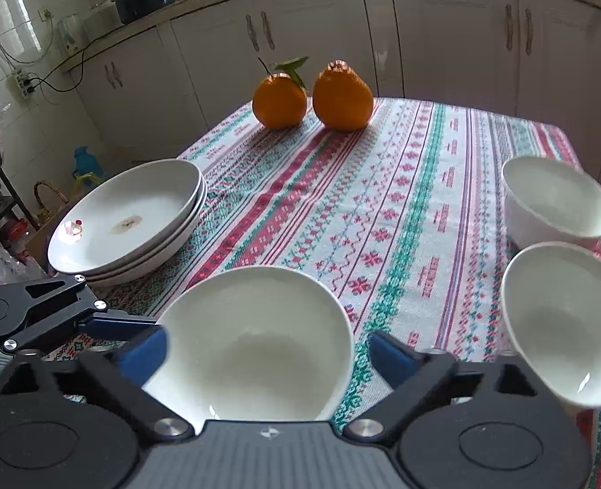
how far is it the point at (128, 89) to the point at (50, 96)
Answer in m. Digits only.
0.498
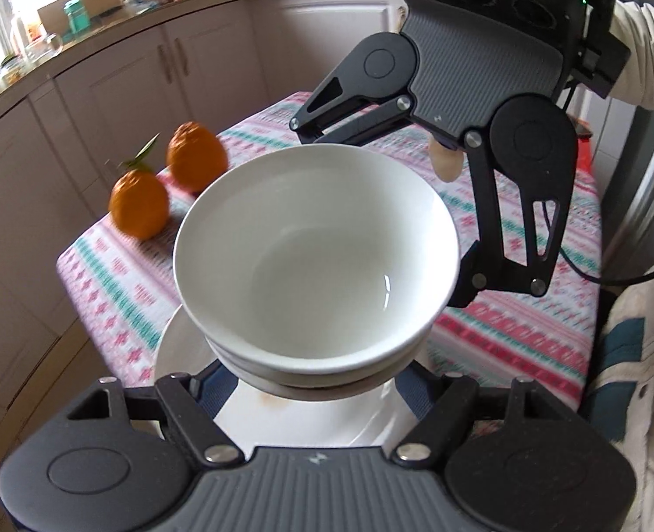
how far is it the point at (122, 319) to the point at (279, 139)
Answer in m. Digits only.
0.338
